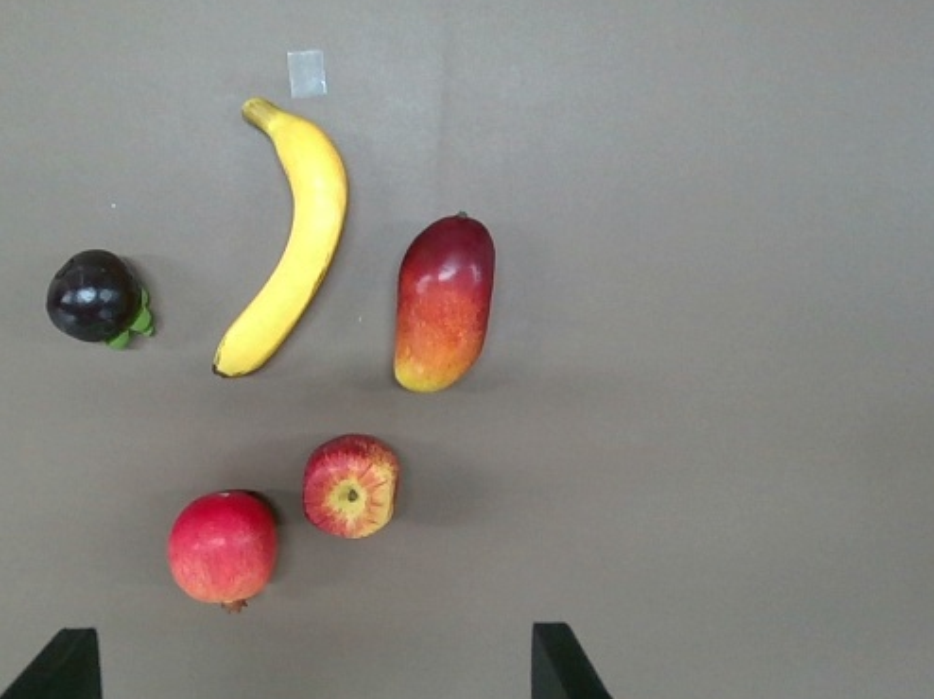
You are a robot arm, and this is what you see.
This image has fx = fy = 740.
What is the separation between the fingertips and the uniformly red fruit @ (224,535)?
352 millimeters

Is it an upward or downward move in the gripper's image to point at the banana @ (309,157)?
up

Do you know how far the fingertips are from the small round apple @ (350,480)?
332 millimeters

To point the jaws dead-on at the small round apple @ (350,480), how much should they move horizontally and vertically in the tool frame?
left 1 millimeter, then down 45 millimeters

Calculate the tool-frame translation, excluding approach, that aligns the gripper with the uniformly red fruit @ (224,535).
left 88 millimeters, then down 84 millimeters

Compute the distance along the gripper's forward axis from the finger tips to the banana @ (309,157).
334 millimeters

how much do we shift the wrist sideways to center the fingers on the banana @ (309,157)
left 28 millimeters

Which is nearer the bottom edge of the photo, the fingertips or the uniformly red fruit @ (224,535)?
the fingertips

